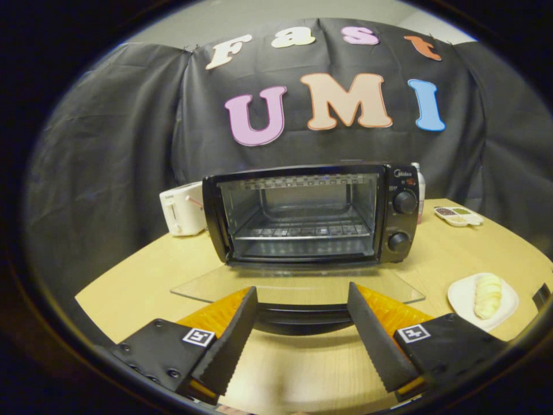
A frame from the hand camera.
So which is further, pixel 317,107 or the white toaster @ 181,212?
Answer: pixel 317,107
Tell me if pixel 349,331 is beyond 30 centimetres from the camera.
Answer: no
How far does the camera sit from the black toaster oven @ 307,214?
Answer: 46.9 centimetres
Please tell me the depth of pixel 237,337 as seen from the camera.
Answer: 8.2 centimetres
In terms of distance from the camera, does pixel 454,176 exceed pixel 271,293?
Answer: yes
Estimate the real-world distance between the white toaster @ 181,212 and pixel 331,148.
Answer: 60.4 centimetres
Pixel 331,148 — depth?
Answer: 69.9 centimetres
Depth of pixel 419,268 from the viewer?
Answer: 25.8 centimetres
